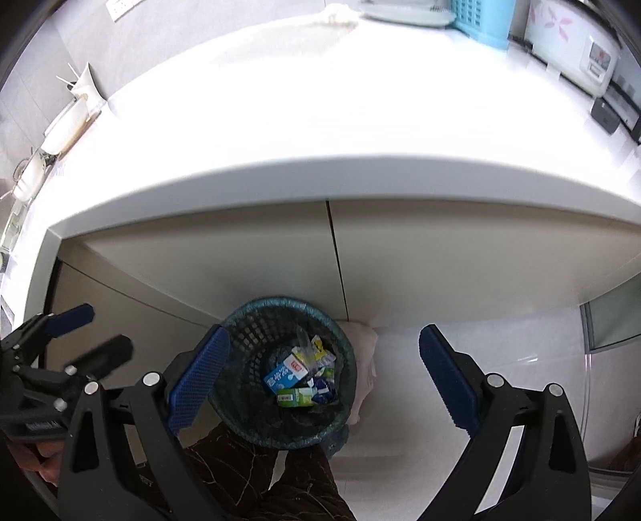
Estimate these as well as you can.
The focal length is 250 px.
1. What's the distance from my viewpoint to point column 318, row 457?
22.2 inches
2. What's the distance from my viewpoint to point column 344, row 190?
5.9 inches
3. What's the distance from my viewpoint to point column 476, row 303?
18.8 inches
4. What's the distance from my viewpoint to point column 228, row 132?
5.9 inches
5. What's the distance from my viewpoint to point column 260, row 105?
6.3 inches
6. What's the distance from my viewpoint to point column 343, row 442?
27.6 inches
